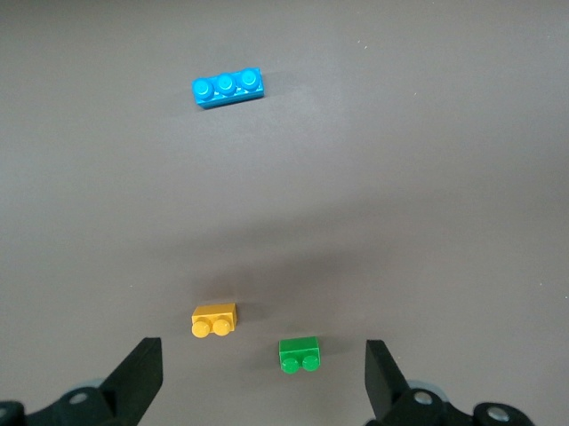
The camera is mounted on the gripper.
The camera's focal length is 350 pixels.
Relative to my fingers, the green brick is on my right.
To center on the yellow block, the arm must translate left.
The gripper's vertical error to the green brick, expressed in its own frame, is 185 millimetres down.
